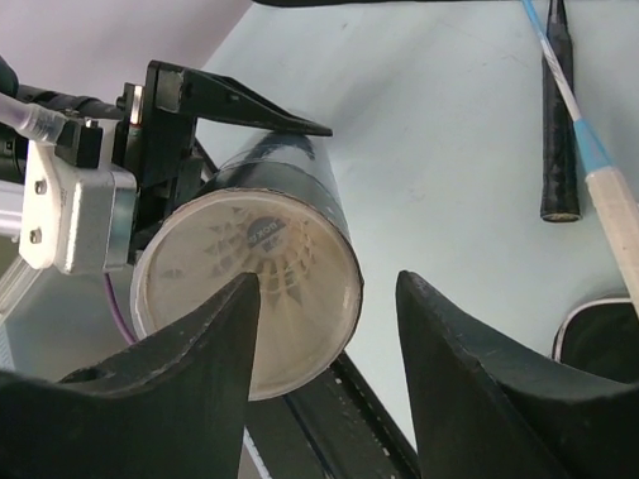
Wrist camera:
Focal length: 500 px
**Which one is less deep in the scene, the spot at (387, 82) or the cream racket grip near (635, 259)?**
the cream racket grip near (635, 259)

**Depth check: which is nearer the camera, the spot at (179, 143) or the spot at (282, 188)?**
the spot at (282, 188)

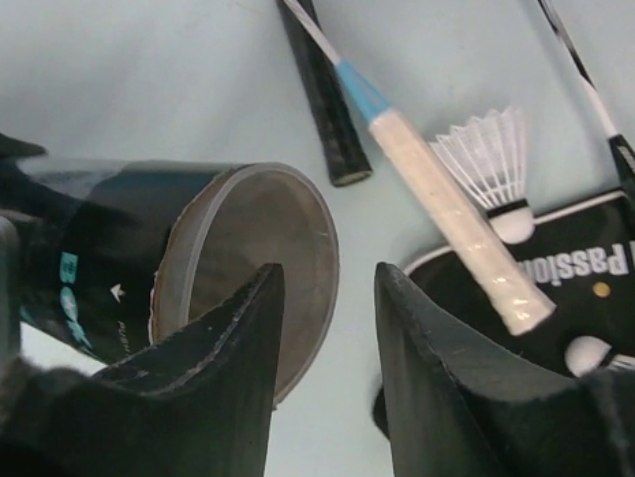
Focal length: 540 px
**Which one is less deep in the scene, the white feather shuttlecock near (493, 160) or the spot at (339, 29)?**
the white feather shuttlecock near (493, 160)

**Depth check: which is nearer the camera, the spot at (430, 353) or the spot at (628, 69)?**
the spot at (430, 353)

